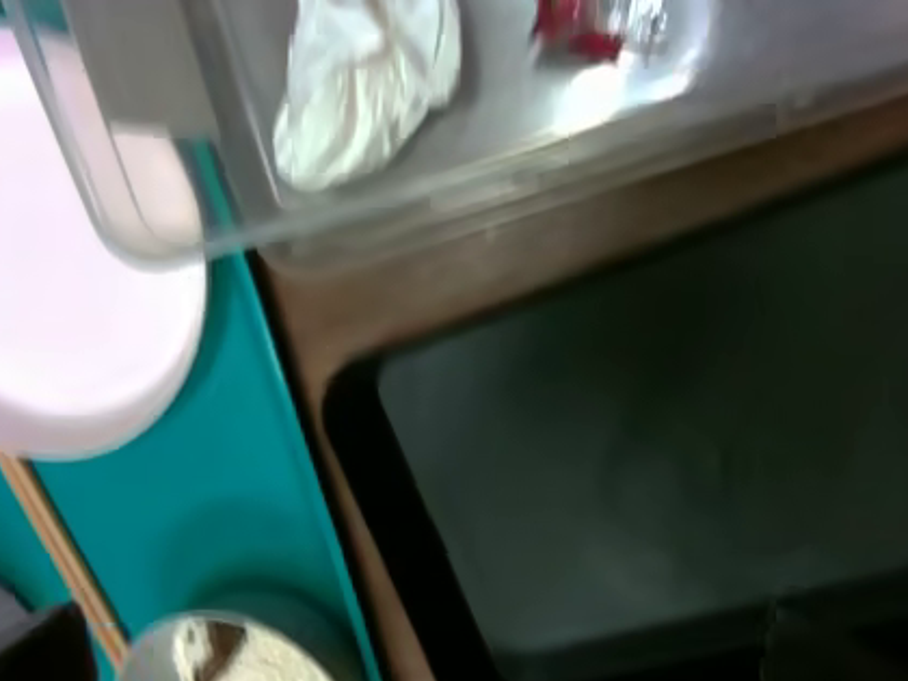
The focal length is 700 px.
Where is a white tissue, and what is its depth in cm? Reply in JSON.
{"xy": [375, 46], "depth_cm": 22.7}
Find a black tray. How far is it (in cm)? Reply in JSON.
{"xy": [783, 418], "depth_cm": 26.7}
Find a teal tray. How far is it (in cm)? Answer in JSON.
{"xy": [193, 511], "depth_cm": 34.1}
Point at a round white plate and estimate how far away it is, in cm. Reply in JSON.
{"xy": [37, 336], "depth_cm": 33.0}
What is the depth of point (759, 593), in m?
0.286
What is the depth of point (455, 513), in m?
0.309
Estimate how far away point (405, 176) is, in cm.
27.1
